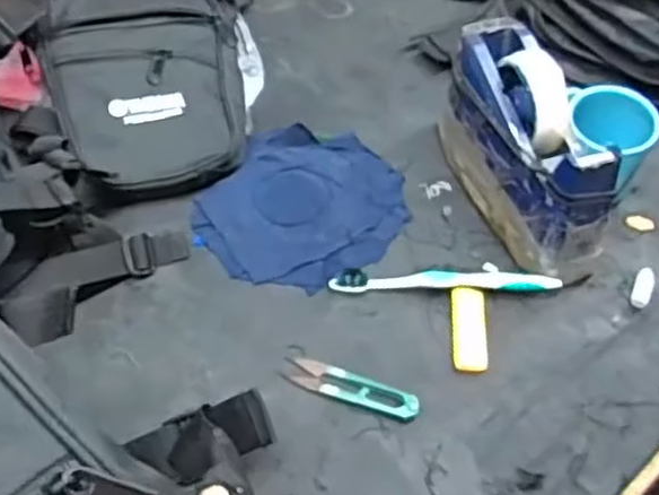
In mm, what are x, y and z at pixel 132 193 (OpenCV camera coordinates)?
(-169, -46, 667)

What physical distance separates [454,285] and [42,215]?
0.315 meters

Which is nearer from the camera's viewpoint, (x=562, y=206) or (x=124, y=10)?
(x=562, y=206)

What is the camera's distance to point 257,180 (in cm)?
67.4

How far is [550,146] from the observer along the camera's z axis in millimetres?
607

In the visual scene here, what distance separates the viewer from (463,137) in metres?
0.673

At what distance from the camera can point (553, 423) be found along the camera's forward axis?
54.9 cm

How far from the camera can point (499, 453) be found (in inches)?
21.01

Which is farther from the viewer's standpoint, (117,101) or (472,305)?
(117,101)

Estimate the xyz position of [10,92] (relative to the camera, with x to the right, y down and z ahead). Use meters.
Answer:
(-0.303, -0.147, 0.740)

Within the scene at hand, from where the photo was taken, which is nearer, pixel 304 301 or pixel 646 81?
pixel 304 301

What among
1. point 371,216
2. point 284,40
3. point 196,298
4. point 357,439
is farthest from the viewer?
point 284,40

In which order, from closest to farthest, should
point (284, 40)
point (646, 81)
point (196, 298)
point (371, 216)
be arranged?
point (196, 298) < point (371, 216) < point (646, 81) < point (284, 40)

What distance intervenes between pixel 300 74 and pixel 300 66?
12 mm

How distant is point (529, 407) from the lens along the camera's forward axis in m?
0.555

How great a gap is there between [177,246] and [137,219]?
0.151 ft

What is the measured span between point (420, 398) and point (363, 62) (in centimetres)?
39.1

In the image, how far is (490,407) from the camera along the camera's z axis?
555 millimetres

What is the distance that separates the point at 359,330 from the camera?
60.0 centimetres

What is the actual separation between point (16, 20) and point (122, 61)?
0.296 feet

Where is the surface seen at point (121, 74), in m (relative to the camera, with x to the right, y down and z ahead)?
(-0.182, -0.152, 0.681)

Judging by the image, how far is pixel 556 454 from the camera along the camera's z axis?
535 mm

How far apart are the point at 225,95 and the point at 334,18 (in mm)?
220
